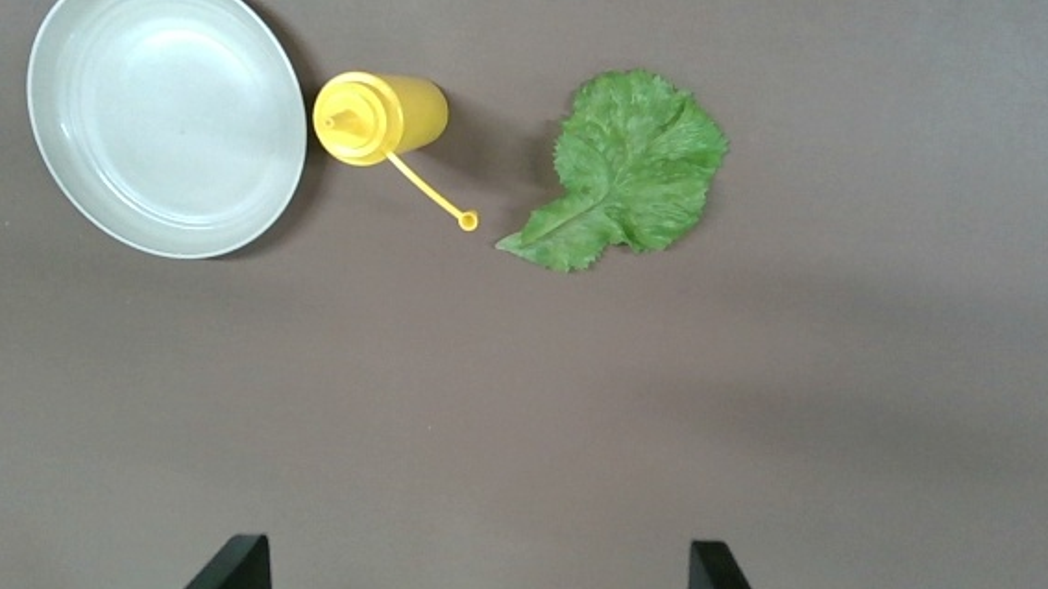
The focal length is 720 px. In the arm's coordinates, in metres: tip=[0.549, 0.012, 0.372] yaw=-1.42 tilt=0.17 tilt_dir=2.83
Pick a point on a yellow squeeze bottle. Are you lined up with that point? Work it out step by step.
Yellow squeeze bottle: at (370, 117)
Spot straight below the gripper: (551, 245)
Offset right in the image ≈ -0.086 m
Offset up in the image ≈ 0.093 m
Image right, in the arm's axes = (cos(yaw), sin(yaw)) = (cos(-1.42), sin(-1.42)) = (0.150, -0.989)
Image up, in the arm's axes = (-sin(yaw), cos(yaw)) = (0.989, 0.150)
Move = offset right × image right + offset up × image up = -0.086 × (0.150, -0.989) + 0.093 × (0.989, 0.150) = (0.079, 0.099) m
New position = tip + move = (0.549, 0.012) + (0.079, 0.099) = (0.628, 0.111) m
Distance to move = √(0.079² + 0.099²) = 0.127 m
Lined up (within 0.02 m)? 0.127 ≥ 0.02, so no
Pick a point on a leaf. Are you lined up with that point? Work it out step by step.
Leaf: at (642, 150)
Spot straight below the gripper: (551, 245)
Offset right in the image ≈ 0.062 m
Offset up in the image ≈ 0.067 m
Image right, in the arm's axes = (cos(yaw), sin(yaw)) = (cos(-1.42), sin(-1.42)) = (0.150, -0.989)
Image up, in the arm's axes = (-sin(yaw), cos(yaw)) = (0.989, 0.150)
Move = offset right × image right + offset up × image up = 0.062 × (0.150, -0.989) + 0.067 × (0.989, 0.150) = (0.076, -0.051) m
New position = tip + move = (0.549, 0.012) + (0.076, -0.051) = (0.625, -0.039) m
Distance to move = √(0.076² + (-0.051)²) = 0.092 m
Lined up (within 0.02 m)? 0.092 ≥ 0.02, so no
